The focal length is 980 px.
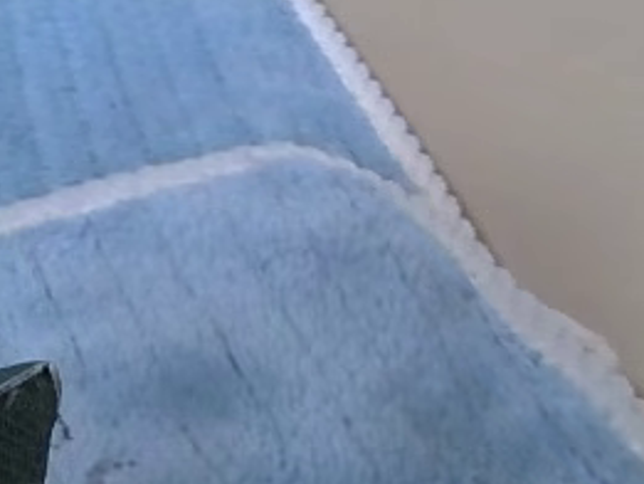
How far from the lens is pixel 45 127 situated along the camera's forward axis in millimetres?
229

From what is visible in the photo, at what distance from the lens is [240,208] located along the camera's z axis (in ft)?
0.66

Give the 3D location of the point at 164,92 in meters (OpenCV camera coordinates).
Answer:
(-0.038, -0.036, 0.239)

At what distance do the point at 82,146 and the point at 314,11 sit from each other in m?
0.08

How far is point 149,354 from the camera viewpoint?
0.17m

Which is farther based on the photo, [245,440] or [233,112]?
[233,112]

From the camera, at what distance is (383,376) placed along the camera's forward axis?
6.60 inches

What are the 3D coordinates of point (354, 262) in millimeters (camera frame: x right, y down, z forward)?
(6, 4, 188)

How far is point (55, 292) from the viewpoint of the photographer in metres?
0.18

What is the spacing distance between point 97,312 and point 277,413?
41 millimetres

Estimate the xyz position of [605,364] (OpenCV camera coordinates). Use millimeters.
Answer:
(51, 22, 176)

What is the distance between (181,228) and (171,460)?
0.05m

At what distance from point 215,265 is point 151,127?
5.6 cm

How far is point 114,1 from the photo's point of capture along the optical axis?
26.7cm

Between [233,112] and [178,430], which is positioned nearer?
[178,430]

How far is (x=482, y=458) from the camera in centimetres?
15.7

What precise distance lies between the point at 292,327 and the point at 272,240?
23 mm

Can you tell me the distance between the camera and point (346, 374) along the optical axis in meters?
0.17

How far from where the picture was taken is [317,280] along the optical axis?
184 millimetres

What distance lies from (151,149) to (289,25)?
0.201ft
